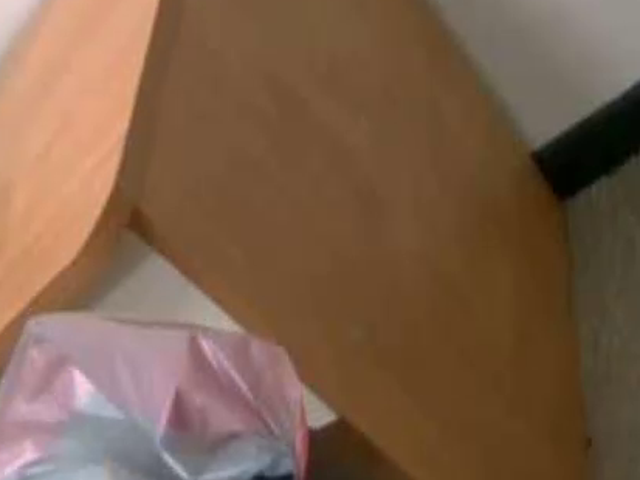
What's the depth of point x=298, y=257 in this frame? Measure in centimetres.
Roughly 40 centimetres.
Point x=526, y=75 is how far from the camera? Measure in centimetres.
67 centimetres.
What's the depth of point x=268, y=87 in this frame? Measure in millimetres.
I'd say 425 millimetres.
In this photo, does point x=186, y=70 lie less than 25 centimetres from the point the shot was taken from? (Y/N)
N.
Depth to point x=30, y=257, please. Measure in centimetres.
It's about 36 centimetres away.
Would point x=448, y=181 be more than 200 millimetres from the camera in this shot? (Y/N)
Y.
